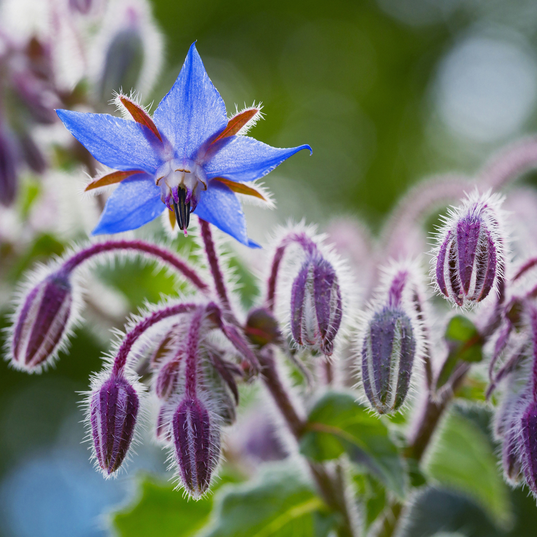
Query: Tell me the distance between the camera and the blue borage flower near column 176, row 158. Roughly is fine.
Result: The blue borage flower near column 176, row 158 appears at a camera distance of 11 cm.
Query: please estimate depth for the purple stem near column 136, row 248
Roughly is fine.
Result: The camera's distance to the purple stem near column 136, row 248 comes out to 11 cm.
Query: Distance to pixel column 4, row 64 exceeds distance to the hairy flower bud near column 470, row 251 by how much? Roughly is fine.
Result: Taking the hairy flower bud near column 470, row 251 as the reference, pixel column 4, row 64 is farther away by 6 cm.
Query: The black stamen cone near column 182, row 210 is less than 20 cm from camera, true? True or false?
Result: true
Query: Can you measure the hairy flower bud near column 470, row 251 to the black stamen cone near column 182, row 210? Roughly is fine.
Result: A straight line from the hairy flower bud near column 470, row 251 to the black stamen cone near column 182, row 210 would be 3 cm long.
